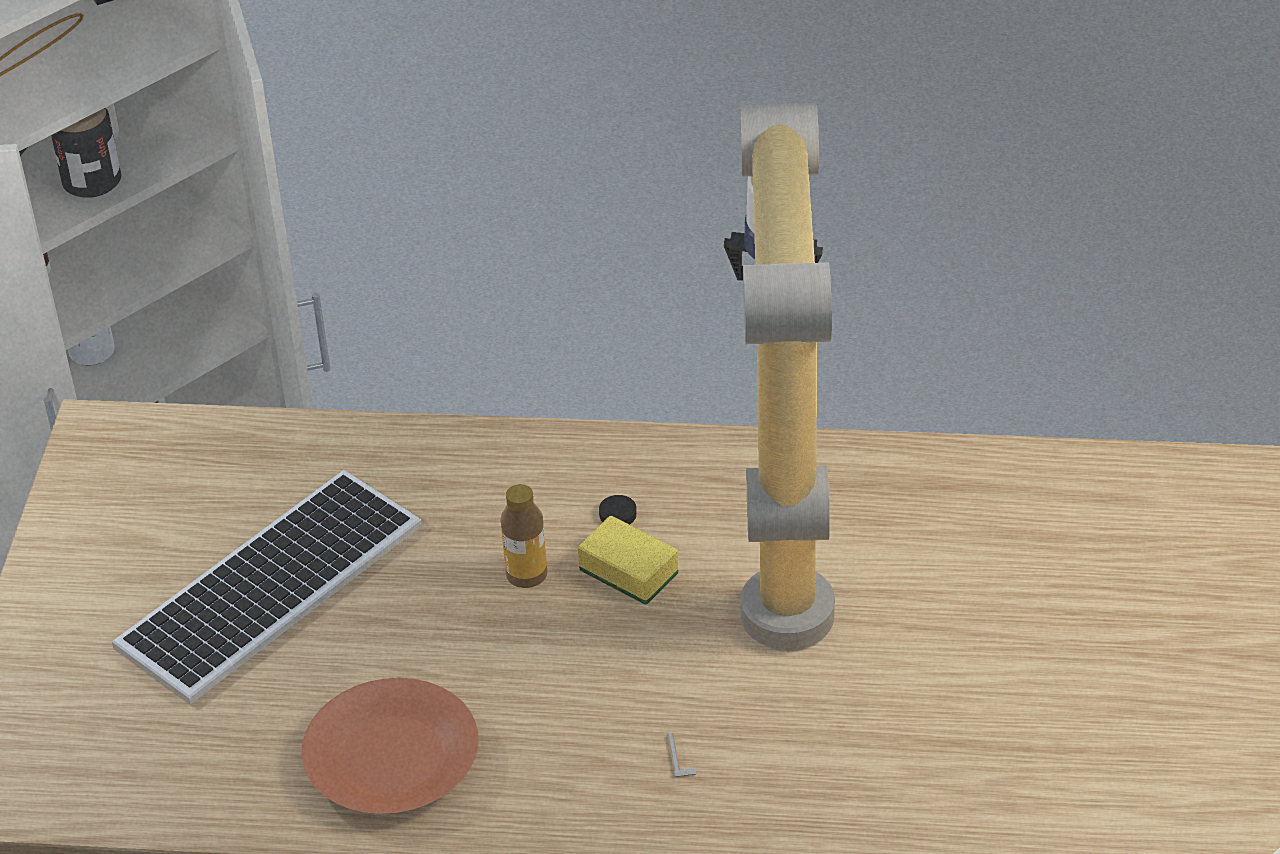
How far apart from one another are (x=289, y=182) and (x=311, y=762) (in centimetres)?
223.8

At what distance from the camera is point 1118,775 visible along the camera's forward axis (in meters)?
2.980

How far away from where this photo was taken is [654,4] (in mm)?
5446

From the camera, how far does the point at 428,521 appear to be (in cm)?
329.3

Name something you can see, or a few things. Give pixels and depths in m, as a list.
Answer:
- bottle (523, 538): 3.155 m
- hex key (675, 759): 3.011 m

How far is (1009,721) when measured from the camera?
3.040m

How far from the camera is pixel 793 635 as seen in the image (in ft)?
10.189

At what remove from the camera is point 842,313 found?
476.9cm

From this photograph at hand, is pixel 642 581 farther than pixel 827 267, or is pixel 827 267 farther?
pixel 642 581

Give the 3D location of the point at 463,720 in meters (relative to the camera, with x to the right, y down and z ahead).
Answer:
(-0.190, 0.315, 3.046)

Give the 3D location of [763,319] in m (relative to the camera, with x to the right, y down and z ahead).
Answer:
(0.123, -0.107, 2.824)

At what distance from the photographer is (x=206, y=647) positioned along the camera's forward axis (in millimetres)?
3138

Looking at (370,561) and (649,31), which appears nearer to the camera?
(370,561)

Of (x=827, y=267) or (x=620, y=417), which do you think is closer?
(x=827, y=267)

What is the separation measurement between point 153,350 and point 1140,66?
1944 mm

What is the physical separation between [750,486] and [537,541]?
0.289 metres

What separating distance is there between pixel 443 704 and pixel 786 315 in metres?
0.597

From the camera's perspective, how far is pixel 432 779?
9.848ft
